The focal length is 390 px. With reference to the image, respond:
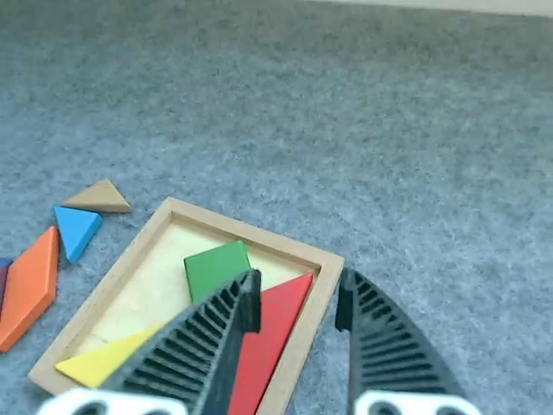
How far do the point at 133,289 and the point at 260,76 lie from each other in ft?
0.696

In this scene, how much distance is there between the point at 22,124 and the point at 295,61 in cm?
24.0

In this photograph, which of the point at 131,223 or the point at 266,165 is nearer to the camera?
the point at 131,223

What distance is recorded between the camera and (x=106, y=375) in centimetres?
18.8

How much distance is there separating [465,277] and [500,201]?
0.202 feet

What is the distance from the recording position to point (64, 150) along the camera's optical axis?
1.001 feet

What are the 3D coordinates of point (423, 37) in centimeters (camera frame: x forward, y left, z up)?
(36.4, -12.8, 15.8)

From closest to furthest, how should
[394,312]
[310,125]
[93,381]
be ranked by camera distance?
[394,312], [93,381], [310,125]

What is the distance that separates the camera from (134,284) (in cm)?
22.6

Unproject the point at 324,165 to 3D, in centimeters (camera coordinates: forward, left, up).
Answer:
(27.5, -2.7, 3.0)

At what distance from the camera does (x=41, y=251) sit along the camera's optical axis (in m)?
0.236

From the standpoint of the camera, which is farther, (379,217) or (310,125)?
(310,125)

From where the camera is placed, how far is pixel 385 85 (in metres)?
0.324

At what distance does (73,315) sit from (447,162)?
0.251m

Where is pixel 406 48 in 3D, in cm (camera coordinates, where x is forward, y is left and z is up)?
(35.5, -10.9, 14.4)

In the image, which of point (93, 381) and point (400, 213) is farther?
point (400, 213)

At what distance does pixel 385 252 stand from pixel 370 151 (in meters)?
0.083

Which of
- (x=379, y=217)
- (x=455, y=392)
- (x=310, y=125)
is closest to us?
(x=455, y=392)

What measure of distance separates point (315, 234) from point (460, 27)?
0.272 meters

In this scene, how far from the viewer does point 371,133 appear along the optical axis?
0.952ft

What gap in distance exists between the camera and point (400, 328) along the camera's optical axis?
0.096 meters

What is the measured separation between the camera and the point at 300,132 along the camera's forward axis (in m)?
0.297

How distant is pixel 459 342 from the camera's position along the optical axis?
0.195 metres
